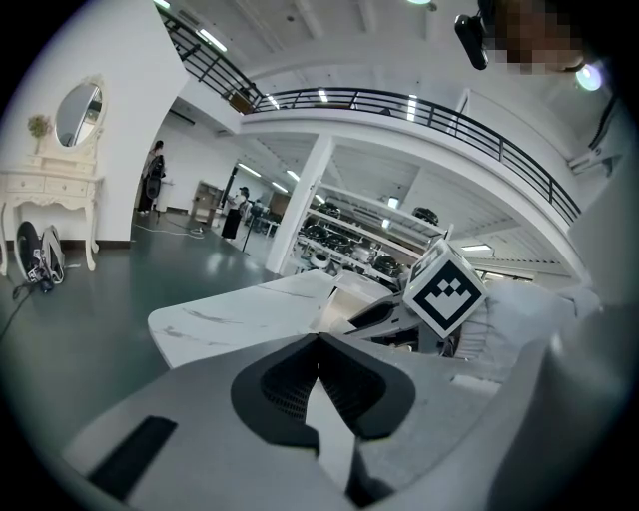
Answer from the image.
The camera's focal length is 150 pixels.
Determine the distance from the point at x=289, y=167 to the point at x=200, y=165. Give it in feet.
roughly 9.1 ft
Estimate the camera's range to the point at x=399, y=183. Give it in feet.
roughly 9.6 ft
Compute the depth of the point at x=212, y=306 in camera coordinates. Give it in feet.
roughly 0.8 ft
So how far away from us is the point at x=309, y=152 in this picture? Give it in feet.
roughly 10.8 ft
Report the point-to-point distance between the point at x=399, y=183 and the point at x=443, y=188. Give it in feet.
roughly 3.2 ft
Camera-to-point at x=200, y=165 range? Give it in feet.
roughly 10.7 ft
